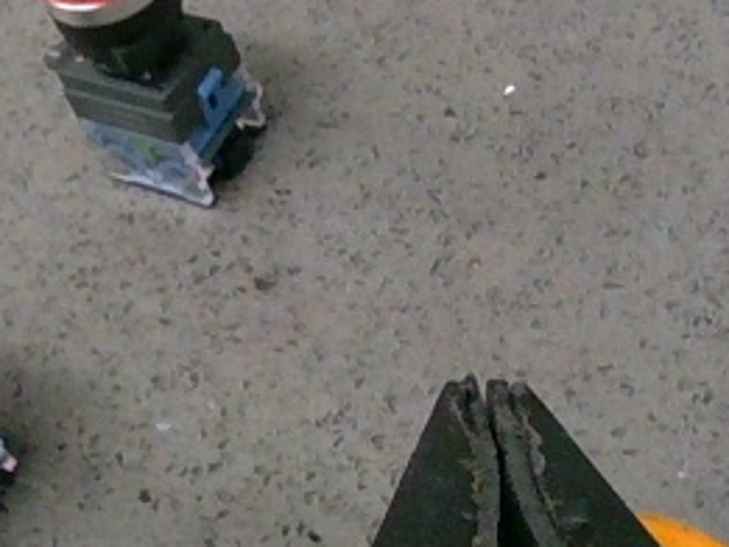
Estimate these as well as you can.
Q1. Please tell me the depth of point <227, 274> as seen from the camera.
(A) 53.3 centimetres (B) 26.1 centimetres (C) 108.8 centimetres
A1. B

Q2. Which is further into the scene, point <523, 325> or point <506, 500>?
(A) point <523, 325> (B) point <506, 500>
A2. A

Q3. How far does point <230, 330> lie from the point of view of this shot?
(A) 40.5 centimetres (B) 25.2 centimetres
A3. B

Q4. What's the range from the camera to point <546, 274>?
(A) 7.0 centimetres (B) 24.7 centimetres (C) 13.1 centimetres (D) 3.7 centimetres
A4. B

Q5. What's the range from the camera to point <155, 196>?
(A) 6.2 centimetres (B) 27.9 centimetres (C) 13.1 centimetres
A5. B

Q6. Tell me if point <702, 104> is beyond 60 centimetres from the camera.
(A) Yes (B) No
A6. B

